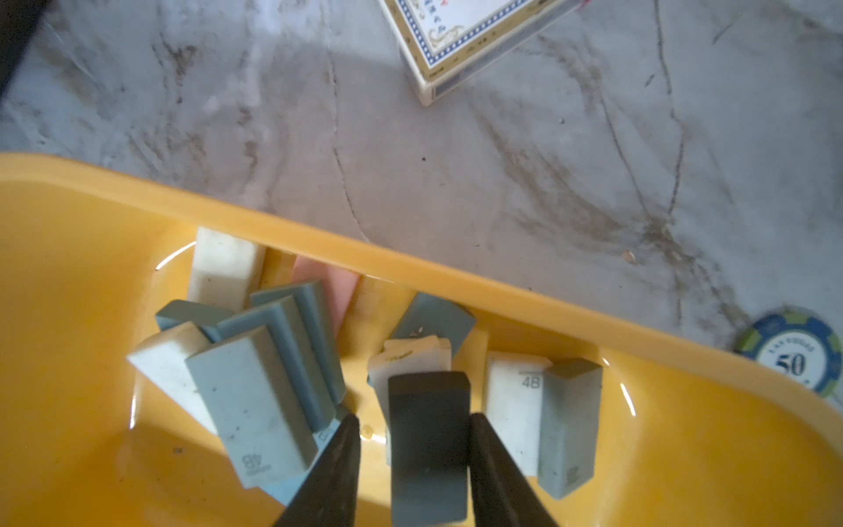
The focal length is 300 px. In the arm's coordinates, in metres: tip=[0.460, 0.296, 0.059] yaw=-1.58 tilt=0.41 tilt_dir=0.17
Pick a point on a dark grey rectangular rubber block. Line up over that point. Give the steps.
Dark grey rectangular rubber block: at (429, 446)
Where the gripper would land: (417, 431)
Error right in the picture: about 0.004 m
Error up in the picture: about -0.001 m
Picture right, in the arm's axes = (cos(yaw), sin(yaw)) = (cos(-1.58), sin(-1.58)) = (-0.009, -1.000)
Picture up, in the arm's axes = (-sin(yaw), cos(yaw)) = (1.000, -0.009)
Move = error right * picture right + error up * picture up = 0.004 * (-0.009, -1.000) + (-0.001) * (1.000, -0.009) = (-0.001, -0.004) m
New position = tip + move = (0.460, 0.296) + (-0.001, -0.004) = (0.459, 0.292) m
Length of the move = sqrt((-0.001)^2 + (-0.004)^2) = 0.004 m
Already lined up (within 0.02 m)? 0.004 < 0.02, so yes
